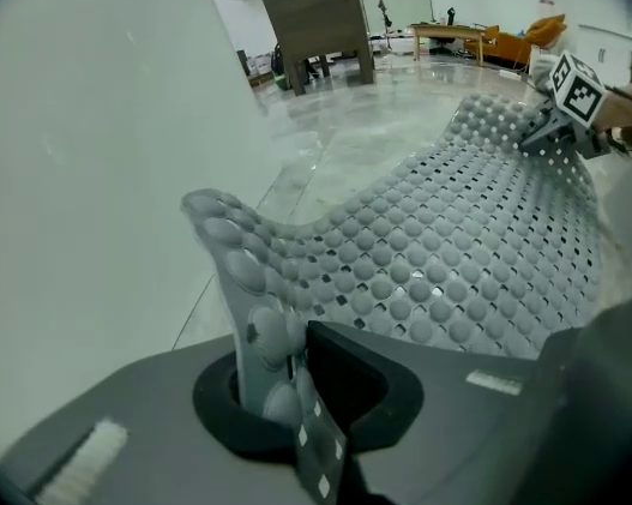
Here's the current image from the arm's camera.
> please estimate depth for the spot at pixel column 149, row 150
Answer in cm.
14.0
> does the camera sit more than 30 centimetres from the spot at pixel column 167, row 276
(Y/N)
N
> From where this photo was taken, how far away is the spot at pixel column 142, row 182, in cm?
14.3
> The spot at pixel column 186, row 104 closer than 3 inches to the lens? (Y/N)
N
